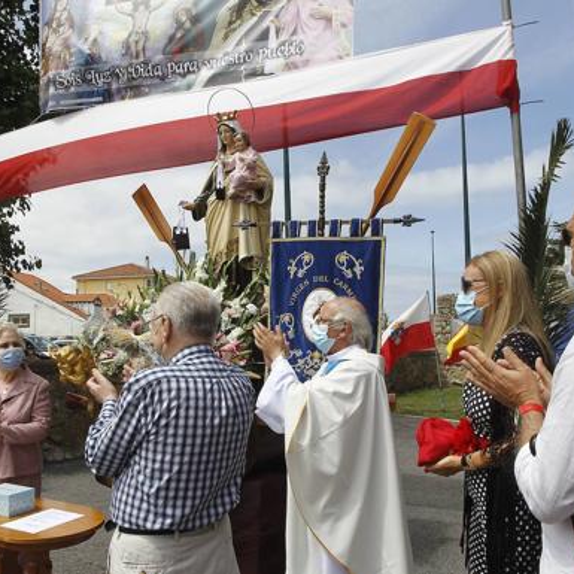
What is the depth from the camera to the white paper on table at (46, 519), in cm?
321.1
